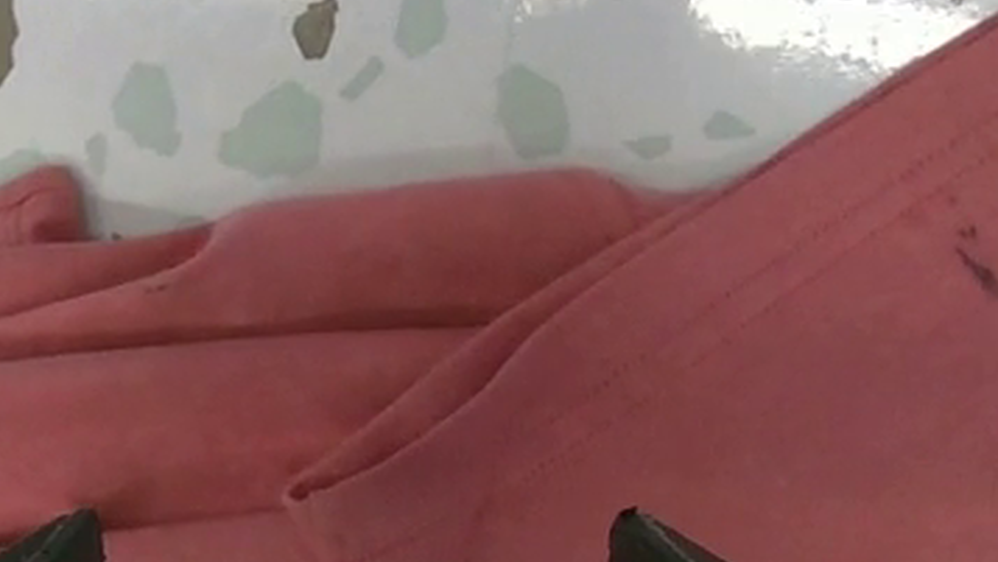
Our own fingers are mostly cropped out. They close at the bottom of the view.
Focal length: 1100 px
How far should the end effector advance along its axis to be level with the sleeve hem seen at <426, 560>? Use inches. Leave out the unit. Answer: 0.9
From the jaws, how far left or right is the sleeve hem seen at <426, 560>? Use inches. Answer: 0.5 to the right
